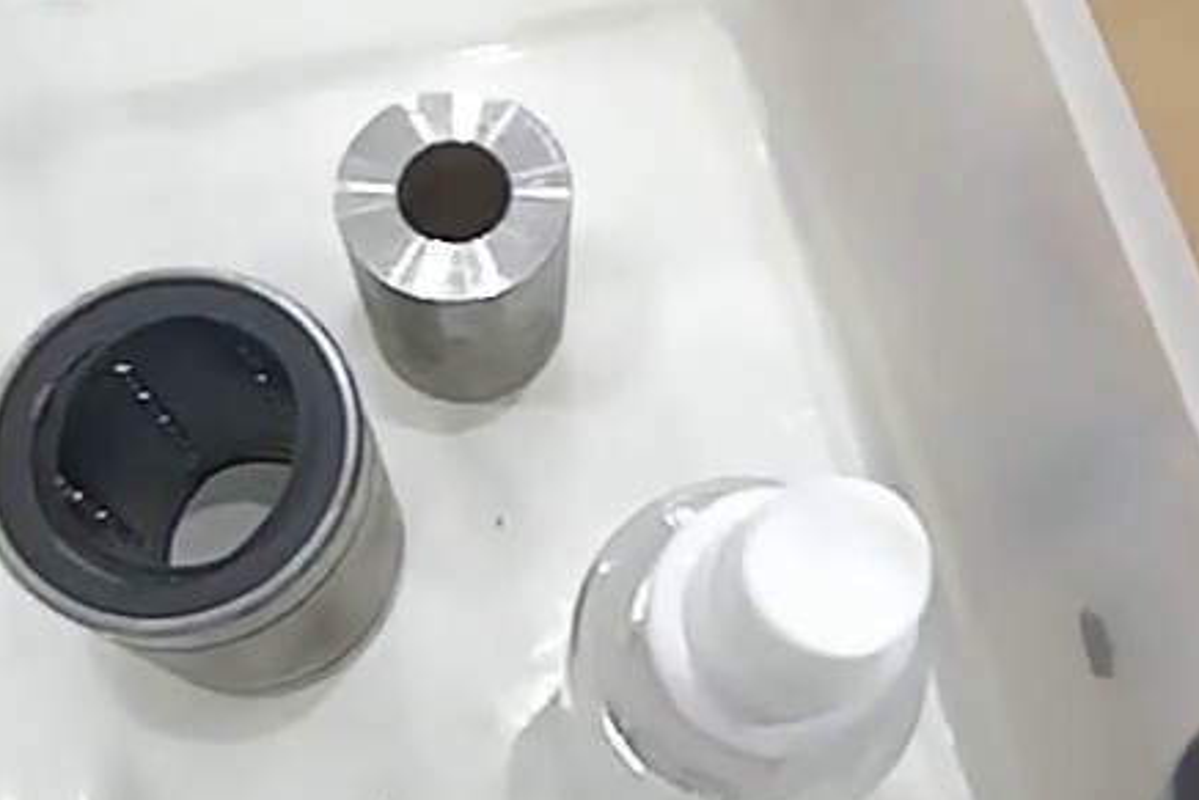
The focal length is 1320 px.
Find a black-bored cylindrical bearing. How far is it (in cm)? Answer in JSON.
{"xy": [188, 485], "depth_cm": 22.7}
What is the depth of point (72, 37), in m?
0.25
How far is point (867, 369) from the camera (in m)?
0.25
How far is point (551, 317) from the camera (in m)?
0.24
